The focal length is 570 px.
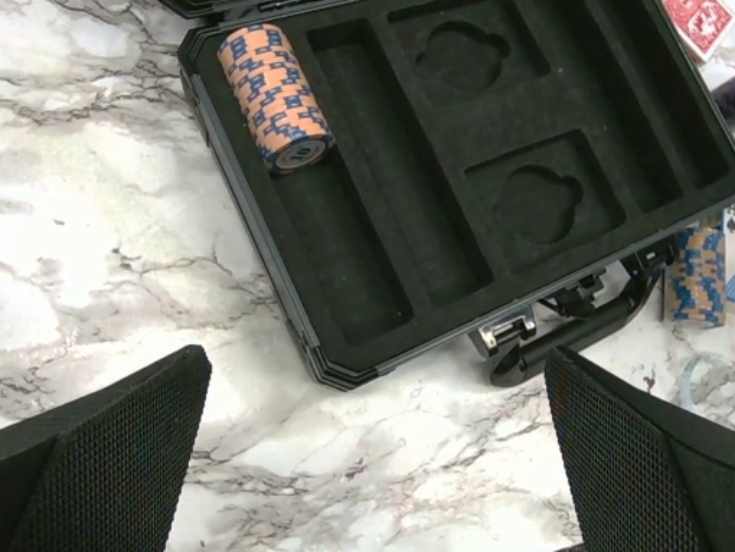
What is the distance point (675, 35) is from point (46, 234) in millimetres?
431

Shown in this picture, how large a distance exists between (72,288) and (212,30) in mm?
160

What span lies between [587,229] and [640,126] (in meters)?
0.09

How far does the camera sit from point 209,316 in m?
0.33

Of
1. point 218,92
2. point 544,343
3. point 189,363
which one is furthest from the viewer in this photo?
point 544,343

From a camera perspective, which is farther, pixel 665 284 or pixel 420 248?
pixel 665 284

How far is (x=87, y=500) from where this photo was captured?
9.5cm

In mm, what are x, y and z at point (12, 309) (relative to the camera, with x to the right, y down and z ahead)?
(-188, 18, 308)

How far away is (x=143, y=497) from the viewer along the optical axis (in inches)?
4.52

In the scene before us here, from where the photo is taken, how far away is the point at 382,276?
0.32 meters

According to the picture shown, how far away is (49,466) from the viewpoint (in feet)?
0.28

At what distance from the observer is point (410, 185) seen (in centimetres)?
33.4

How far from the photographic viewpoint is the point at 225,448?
1.043 feet

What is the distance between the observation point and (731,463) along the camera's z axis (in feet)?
0.23

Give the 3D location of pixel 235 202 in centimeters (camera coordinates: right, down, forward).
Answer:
(-7.5, -4.2, 33.0)

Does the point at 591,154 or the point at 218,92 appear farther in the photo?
the point at 591,154

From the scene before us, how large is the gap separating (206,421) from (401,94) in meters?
0.22

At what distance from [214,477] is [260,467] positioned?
0.082 feet

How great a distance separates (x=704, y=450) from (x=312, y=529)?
282 millimetres

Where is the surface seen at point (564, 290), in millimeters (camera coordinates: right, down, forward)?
(116, 8, 326)

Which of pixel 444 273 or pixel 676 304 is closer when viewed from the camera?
pixel 444 273

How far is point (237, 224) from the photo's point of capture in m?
0.34

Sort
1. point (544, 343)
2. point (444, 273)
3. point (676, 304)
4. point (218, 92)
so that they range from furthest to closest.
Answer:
point (676, 304) > point (544, 343) > point (444, 273) > point (218, 92)
